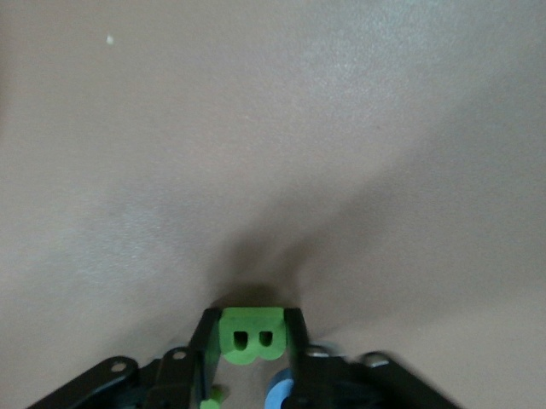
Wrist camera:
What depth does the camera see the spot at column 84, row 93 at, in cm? About 14.4 centimetres
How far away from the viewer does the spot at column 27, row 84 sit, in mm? About 146 millimetres
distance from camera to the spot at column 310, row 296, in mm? About 153 millimetres
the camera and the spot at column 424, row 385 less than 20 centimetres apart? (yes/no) Yes
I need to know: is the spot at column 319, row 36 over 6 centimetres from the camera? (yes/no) Yes
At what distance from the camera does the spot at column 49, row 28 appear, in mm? About 141 millimetres
